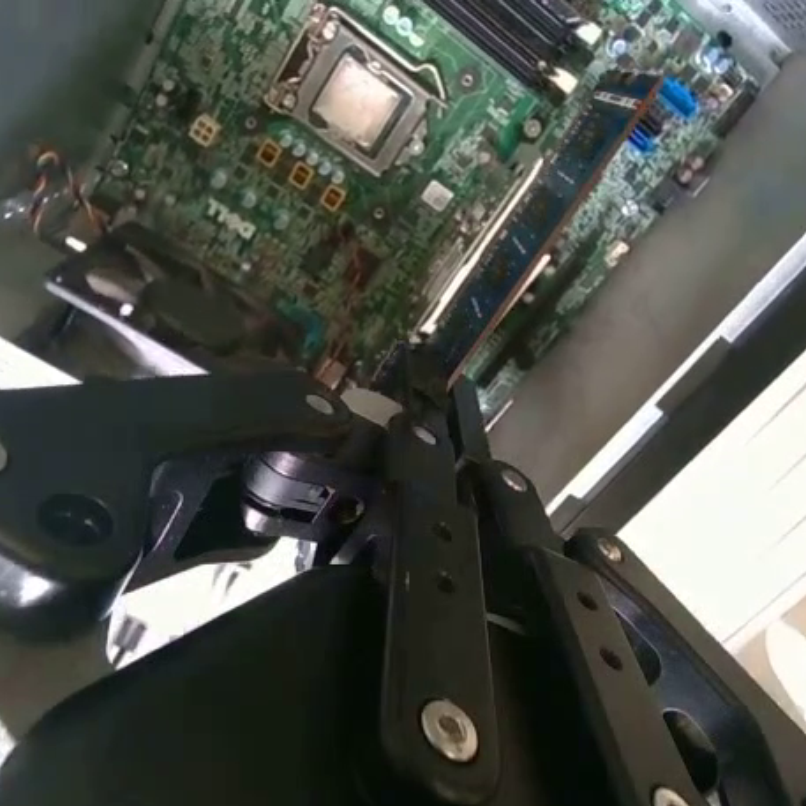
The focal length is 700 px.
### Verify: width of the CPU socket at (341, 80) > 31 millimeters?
yes

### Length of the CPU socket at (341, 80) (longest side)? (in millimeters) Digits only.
73

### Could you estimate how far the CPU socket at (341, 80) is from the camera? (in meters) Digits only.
0.327

